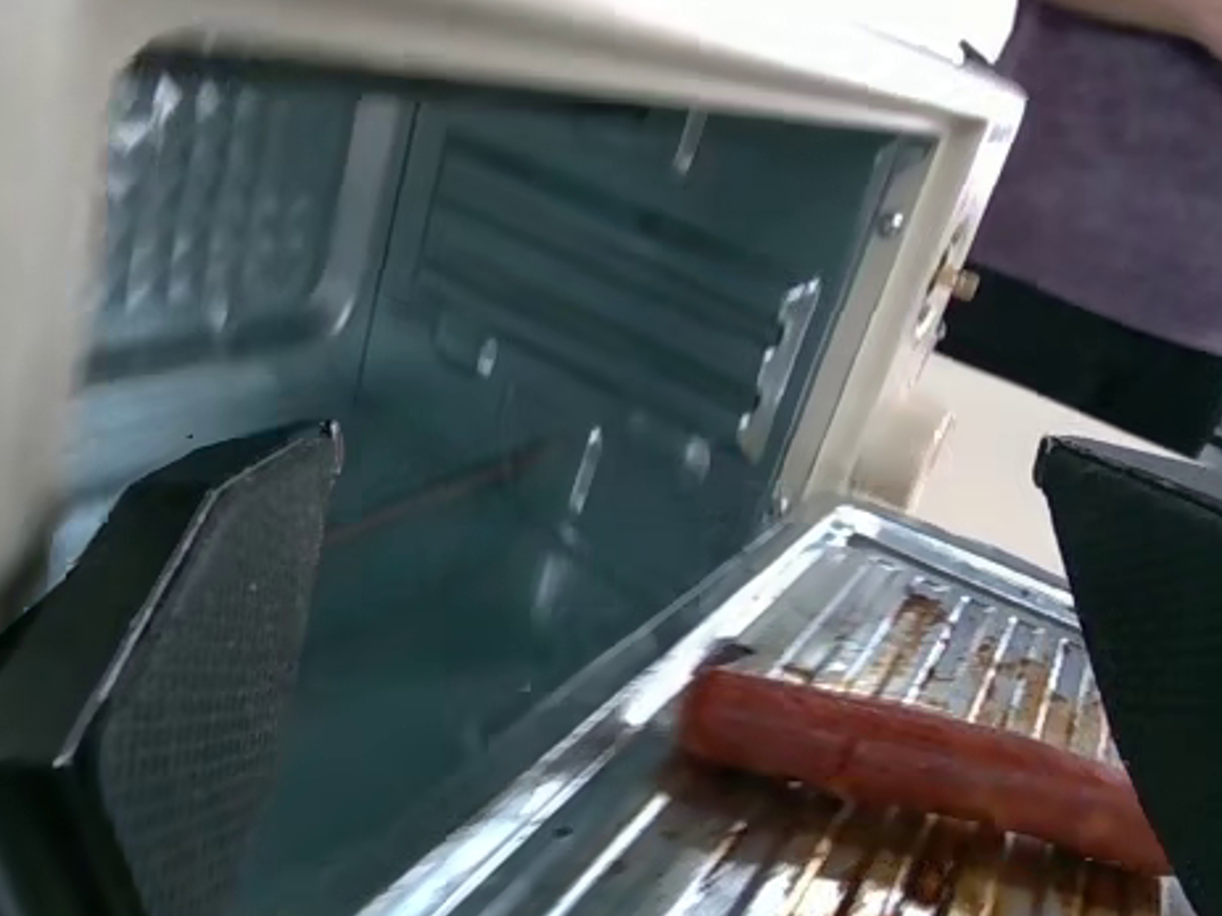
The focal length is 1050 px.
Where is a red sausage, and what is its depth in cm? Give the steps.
Location: (882, 753)
Opposite edges: (920, 808), (943, 715)
Apparent size = √((943 - 920)² + (808 - 715)²) = 96 px
Physical size ≈ 2.0 cm
Depth = focal length × physical size / apparent size = 1050 × 2.0 / 96 = 21.9 cm
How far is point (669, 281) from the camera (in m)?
0.361
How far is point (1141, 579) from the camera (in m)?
0.085
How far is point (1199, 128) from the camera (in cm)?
85.6
